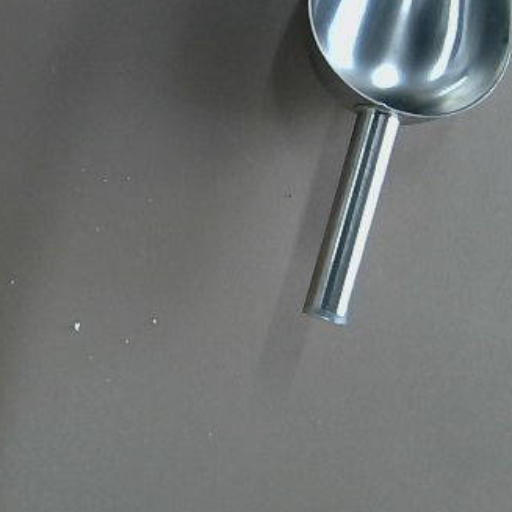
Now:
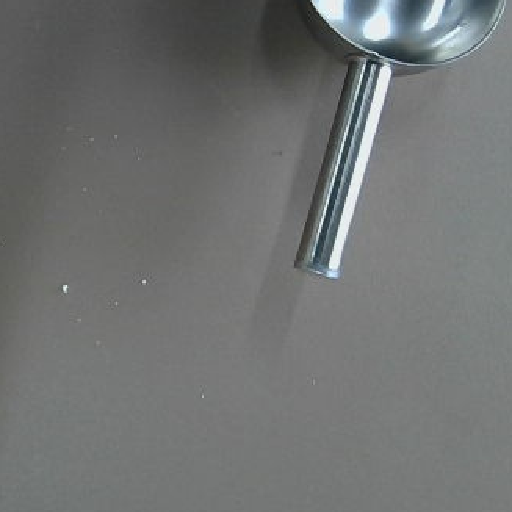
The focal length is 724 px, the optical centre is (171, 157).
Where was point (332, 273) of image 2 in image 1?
[340, 319]
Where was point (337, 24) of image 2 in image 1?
[346, 74]
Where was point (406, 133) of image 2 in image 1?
[412, 178]
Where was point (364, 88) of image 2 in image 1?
[371, 139]
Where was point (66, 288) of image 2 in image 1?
[78, 326]
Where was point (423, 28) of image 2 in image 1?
[430, 78]
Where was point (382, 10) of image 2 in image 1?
[391, 57]
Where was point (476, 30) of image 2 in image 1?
[482, 81]
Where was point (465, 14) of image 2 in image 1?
[471, 65]
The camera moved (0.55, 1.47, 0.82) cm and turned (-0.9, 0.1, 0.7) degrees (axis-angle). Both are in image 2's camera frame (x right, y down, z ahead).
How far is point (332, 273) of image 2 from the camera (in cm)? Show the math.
Same point in image 1: (340, 319)
Lens distortion: small
With the camera's turn undone = (340, 319) rotated by (0.9, -0.1, -0.7) degrees = (340, 305)
Shift in y = 305 - 273 = 32 px
Pixels from centre = 305 - 157 = 148 px
Depth = (focal length * move down - pixels from centre * move ahead) / shift = (724 * 1.47 - 148 * 0.82) / 32 = (1064.28 - 121.36) / 32 = 942.92 / 32 = 29.5 cm
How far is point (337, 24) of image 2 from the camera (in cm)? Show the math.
Same point in image 1: (346, 74)
Lens distortion: small
With the camera's turn undone = (346, 74) rotated by (0.9, -0.1, -0.7) degrees = (344, 60)
Shift in y = 60 - 24 = 36 px
Pixels from centre = 60 - 157 = -97 px
Depth = (focal length * move down - pixels from centre * move ahead) / shift = (724 * 1.47 - (-97) * 0.82) / 36 = (1064.28 - (-79.54)) / 36 = 1143.82 / 36 = 31.8 cm
